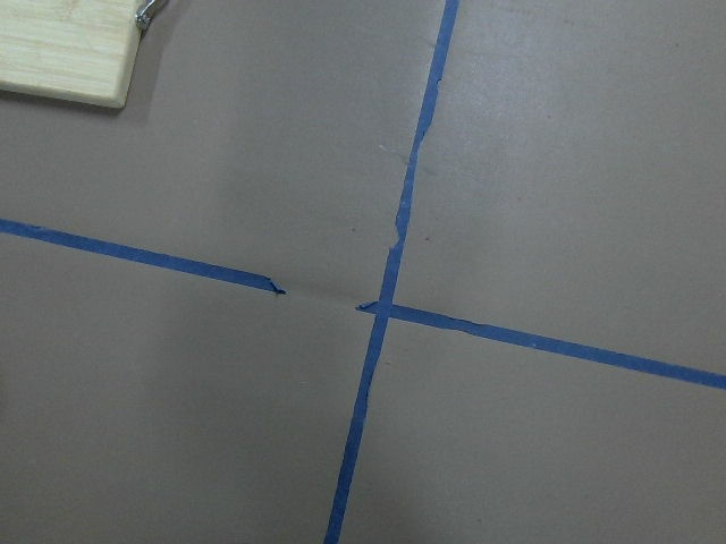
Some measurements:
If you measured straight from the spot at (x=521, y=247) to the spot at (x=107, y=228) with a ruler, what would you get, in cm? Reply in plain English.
Going straight from the spot at (x=521, y=247) to the spot at (x=107, y=228) covers 30.7 centimetres.
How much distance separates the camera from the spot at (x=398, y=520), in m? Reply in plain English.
The spot at (x=398, y=520) lies at roughly 0.370 metres from the camera.
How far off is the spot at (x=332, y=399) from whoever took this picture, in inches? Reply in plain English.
In this image, the depth of the spot at (x=332, y=399) is roughly 14.9 inches.
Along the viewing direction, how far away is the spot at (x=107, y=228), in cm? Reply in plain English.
The distance from the camera to the spot at (x=107, y=228) is 39.0 centimetres.
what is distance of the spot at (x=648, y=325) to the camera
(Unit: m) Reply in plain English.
Seen from the camera, the spot at (x=648, y=325) lies at a depth of 0.380 metres.
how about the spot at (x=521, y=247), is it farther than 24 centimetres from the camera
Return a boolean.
True
